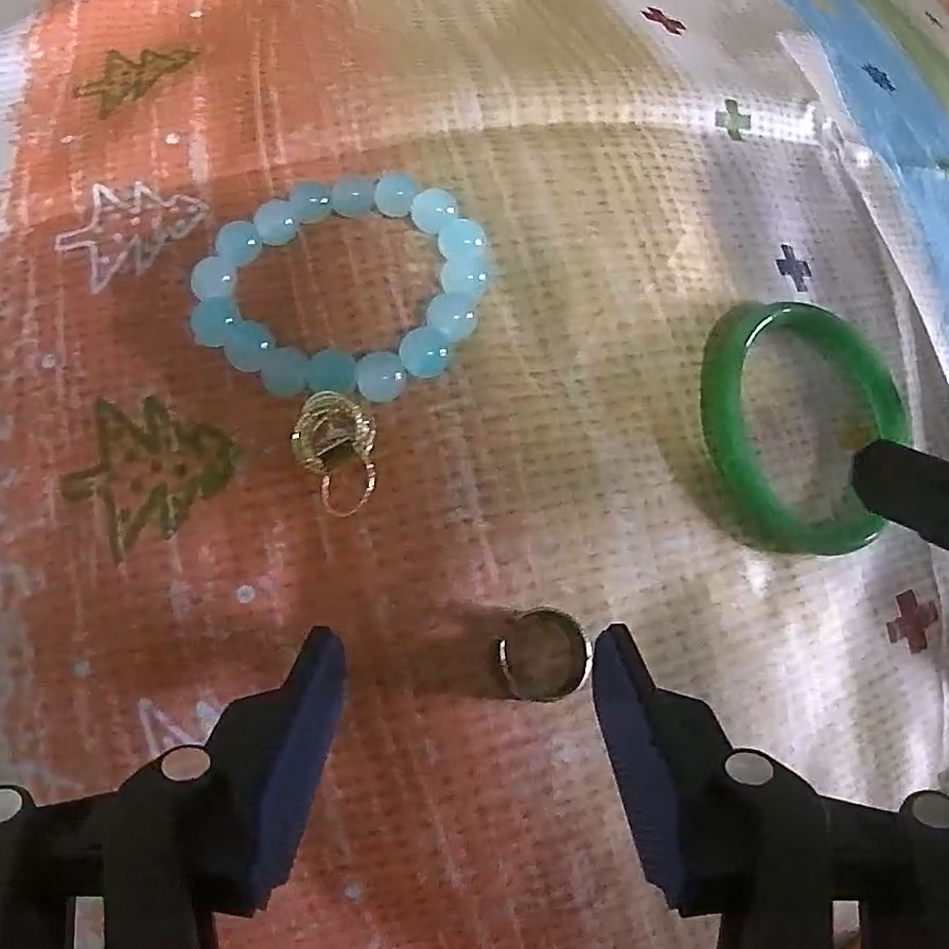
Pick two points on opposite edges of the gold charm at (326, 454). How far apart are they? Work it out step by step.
Real size ~ 1.7 cm
Endpoints: (294, 454), (370, 454)
Apparent size = 370 - 294 = 76 px
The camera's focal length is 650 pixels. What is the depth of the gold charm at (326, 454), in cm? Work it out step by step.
Depth = focal length * real size / apparent size = 650 * 1.7 / 76 = 14.5 cm
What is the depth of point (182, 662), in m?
0.123
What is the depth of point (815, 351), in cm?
17.5
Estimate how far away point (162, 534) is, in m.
0.129
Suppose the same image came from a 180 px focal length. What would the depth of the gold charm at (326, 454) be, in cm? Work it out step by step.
Depth = focal length * real size / apparent size = 180 * 1.7 / 76 = 4.0 cm
